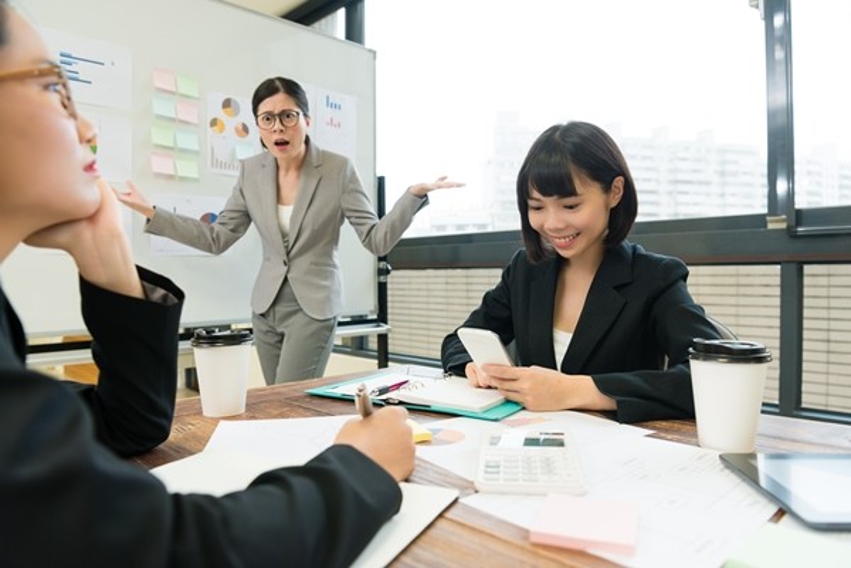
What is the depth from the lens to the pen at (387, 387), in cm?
113.3
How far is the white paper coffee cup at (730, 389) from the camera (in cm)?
77.5
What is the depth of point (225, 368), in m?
1.006
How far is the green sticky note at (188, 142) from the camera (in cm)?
215.6
